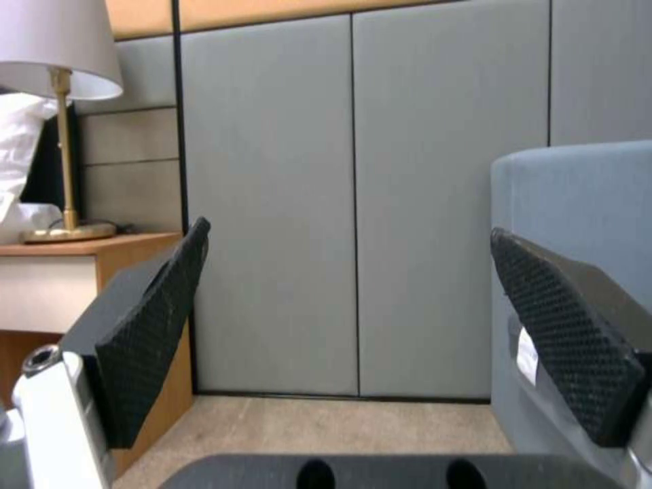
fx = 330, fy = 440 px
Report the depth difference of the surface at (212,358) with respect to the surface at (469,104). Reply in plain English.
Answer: The front-to-back separation from the surface at (469,104) back to the surface at (212,358) is 16.8 cm.
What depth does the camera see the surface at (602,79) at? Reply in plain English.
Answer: The surface at (602,79) lies at roughly 91.3 cm from the camera.
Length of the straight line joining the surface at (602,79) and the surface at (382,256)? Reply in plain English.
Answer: The real-world distance between the surface at (602,79) and the surface at (382,256) is approximately 71.8 cm.
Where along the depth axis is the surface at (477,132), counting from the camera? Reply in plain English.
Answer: The estimated depth of the surface at (477,132) from the camera is 96.0 cm.
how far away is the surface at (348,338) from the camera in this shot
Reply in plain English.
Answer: From the viewpoint of this photo, the surface at (348,338) is 106.6 cm away.
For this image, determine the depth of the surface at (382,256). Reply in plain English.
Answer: The z-distance from the camera to the surface at (382,256) is 102.5 cm.
